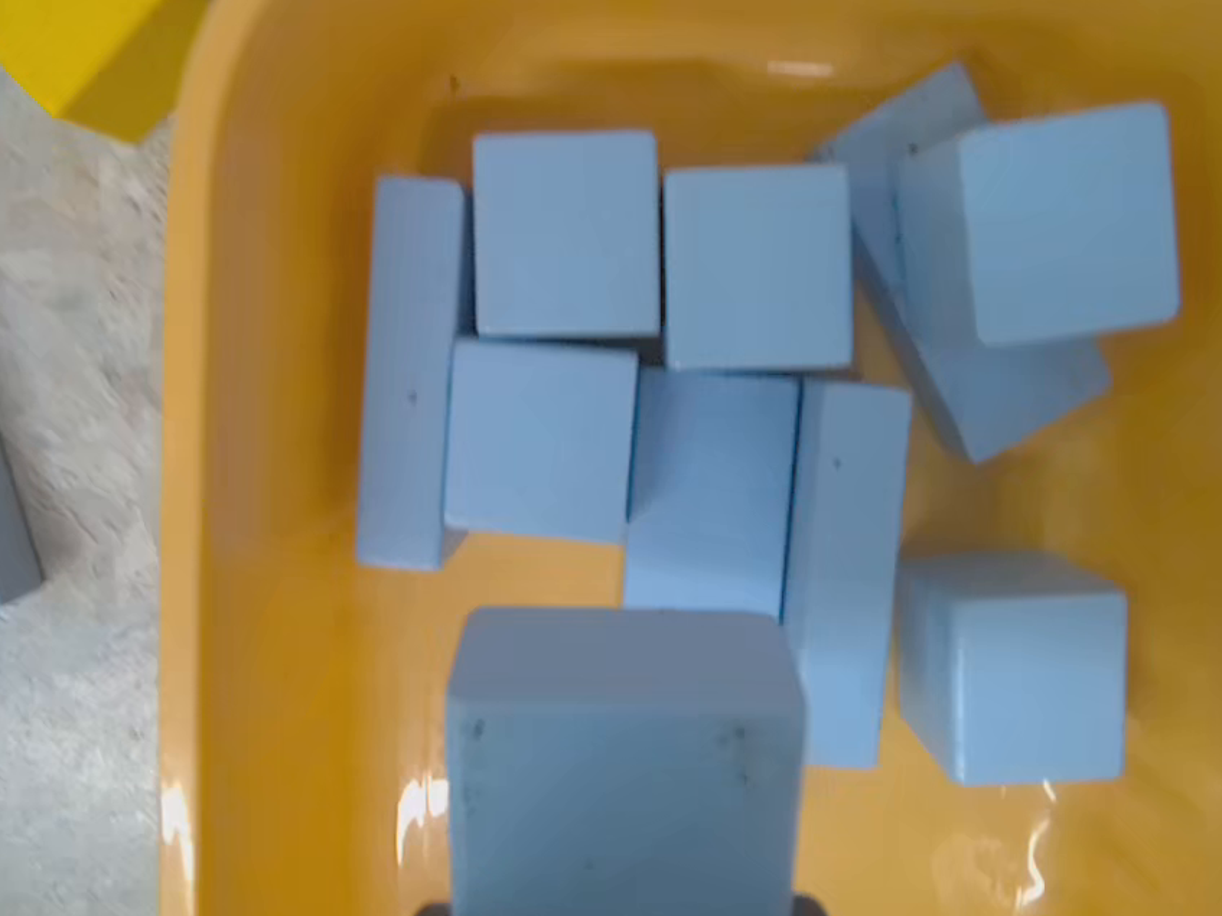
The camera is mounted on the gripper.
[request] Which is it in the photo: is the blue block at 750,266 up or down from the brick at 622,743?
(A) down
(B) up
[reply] (B)
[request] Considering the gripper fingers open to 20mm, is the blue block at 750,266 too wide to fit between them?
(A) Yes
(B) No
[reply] (A)
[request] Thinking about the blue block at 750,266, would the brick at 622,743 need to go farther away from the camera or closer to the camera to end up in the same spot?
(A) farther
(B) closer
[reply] (A)
